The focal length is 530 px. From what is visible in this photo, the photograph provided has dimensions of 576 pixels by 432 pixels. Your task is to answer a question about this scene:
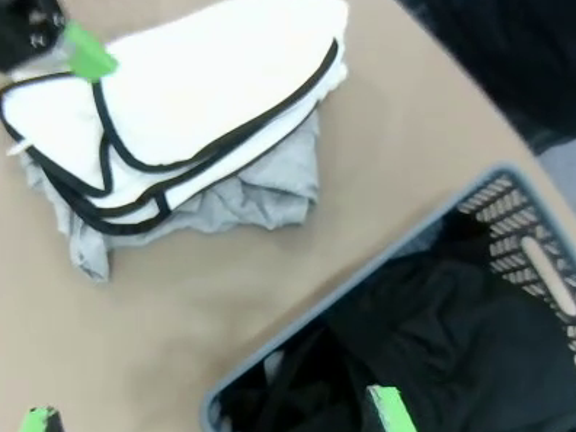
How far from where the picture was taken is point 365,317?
378mm

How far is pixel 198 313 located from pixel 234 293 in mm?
37

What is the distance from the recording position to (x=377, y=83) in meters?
0.528

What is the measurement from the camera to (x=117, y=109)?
0.431 m

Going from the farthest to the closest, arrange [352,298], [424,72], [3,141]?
[424,72], [3,141], [352,298]

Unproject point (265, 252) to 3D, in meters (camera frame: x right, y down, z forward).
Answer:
(-0.020, 0.032, 0.473)

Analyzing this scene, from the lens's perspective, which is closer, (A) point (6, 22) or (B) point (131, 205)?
(A) point (6, 22)

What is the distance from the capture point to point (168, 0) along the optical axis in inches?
20.46

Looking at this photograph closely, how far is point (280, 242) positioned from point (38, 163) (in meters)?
0.227

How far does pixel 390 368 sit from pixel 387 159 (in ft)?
0.763

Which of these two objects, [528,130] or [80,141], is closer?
[80,141]

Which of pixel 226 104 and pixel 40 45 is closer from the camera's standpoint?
pixel 40 45

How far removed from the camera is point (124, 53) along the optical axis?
464 millimetres

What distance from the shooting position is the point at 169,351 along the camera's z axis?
44.1 cm

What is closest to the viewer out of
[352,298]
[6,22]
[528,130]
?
[6,22]

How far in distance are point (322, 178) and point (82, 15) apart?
304 millimetres

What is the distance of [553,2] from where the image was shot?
1.665 ft

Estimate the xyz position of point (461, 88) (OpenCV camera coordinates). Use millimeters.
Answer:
(188, -140, 542)

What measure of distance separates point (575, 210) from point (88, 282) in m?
1.567

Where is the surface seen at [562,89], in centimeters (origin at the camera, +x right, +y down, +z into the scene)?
(34.4, -16.5, 59.1)

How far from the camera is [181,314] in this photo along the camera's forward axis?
450 millimetres

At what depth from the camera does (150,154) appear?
1.367 ft
